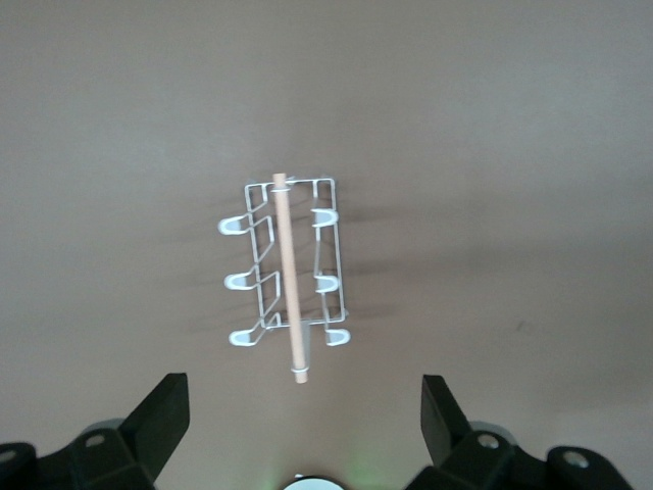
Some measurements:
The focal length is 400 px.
For the log: distance between pixel (40,256) and pixel (495,232)?
a) 71.8 centimetres
b) 104.1 centimetres
-> a
i need the depth for pixel (12,317)
a) 119.4 centimetres
b) 225.6 centimetres
c) 63.2 centimetres
d) 426.3 centimetres
-> c
40 centimetres — is pixel (495,232) closer than that to the camera?
a) No
b) Yes
-> a
What distance separates pixel (129,241) from the camera?
a) 88.6 centimetres
b) 61.3 centimetres
-> b
Tell me how far into the scene pixel (17,136) sits, measured from the camera.
a) 116.4 centimetres
b) 57.6 centimetres
-> b
